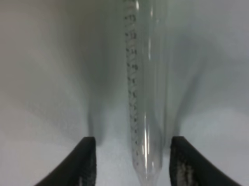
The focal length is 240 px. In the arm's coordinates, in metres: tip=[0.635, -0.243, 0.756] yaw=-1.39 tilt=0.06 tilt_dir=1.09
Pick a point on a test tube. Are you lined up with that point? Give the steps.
Test tube: pixel (144, 96)
Where the gripper would land: (130, 142)
Error right in the image: about 0.006 m
Error up in the image: about 0.027 m
Image right, in the arm's axes = (cos(yaw), sin(yaw)) = (cos(-1.39), sin(-1.39)) = (0.180, -0.984)
Image up, in the arm's axes = (-sin(yaw), cos(yaw)) = (0.984, 0.180)
Move = error right * image right + error up * image up = 0.006 * (0.180, -0.984) + 0.027 * (0.984, 0.180) = (0.028, -0.001) m
Target = tip + move = (0.635, -0.243) + (0.028, -0.001) = (0.663, -0.244) m
Length of the move = sqrt(0.028^2 + (-0.001)^2) = 0.028 m
Lined up (within 0.02 m)? 0.028 >= 0.02, so no
